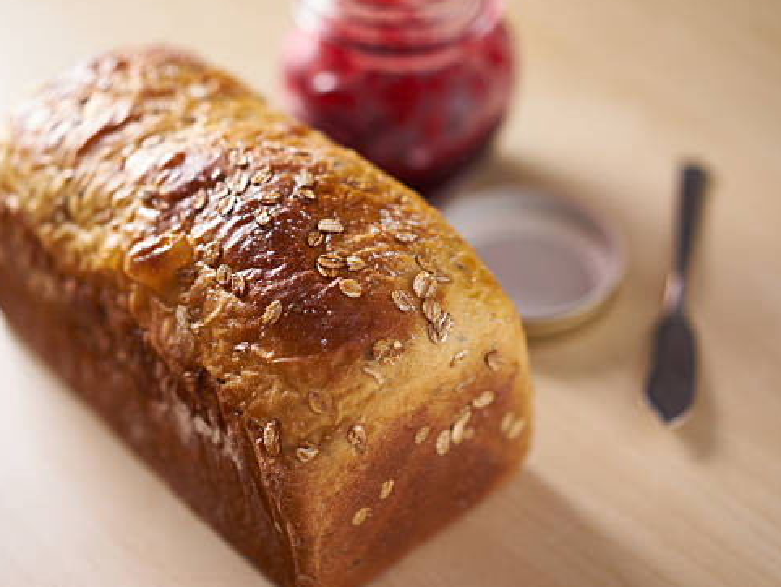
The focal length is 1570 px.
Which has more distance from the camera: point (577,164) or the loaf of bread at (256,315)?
point (577,164)
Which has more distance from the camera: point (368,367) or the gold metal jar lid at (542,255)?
gold metal jar lid at (542,255)
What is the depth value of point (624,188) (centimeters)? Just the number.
60.4
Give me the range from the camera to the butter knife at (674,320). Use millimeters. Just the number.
548
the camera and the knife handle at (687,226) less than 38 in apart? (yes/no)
Yes.
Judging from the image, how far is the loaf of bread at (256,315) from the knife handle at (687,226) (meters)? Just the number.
0.204
